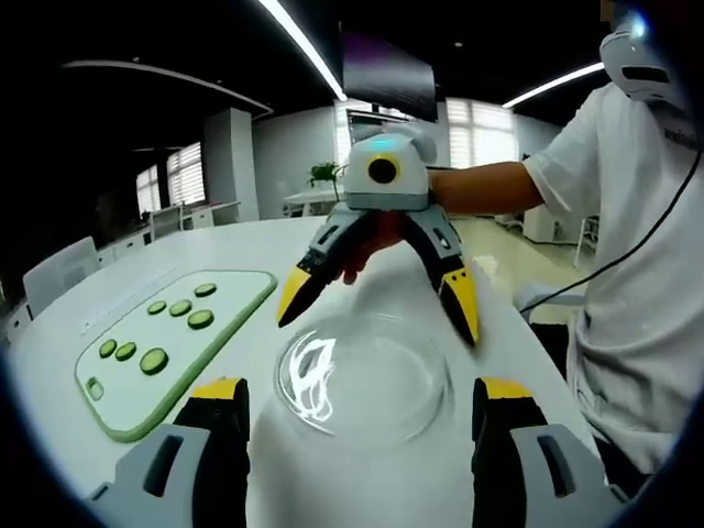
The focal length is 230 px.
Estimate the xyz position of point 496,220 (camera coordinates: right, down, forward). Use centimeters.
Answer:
(278.9, -96.2, 406.9)

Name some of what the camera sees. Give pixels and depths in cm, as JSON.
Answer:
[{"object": "dish", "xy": [363, 377], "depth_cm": 14.0}]

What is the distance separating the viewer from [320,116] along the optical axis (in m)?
4.08

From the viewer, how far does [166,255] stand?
0.48m

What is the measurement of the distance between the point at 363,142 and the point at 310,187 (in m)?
2.83

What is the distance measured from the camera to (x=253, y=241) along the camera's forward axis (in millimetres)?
507

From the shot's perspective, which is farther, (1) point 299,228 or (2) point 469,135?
(2) point 469,135

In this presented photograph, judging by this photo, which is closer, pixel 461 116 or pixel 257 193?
pixel 461 116

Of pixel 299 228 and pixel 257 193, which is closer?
pixel 299 228

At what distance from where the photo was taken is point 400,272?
0.30m

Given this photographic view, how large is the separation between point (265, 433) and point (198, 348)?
4.14 inches

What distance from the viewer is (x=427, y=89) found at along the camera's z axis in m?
0.85

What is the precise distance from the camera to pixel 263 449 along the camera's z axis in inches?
3.46

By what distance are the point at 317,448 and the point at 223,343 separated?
130 millimetres

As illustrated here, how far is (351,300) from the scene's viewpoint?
236mm

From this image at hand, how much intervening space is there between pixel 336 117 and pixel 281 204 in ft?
7.33

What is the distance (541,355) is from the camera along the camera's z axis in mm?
129

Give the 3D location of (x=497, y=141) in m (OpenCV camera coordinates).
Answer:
(2.905, -2.656, 3.712)
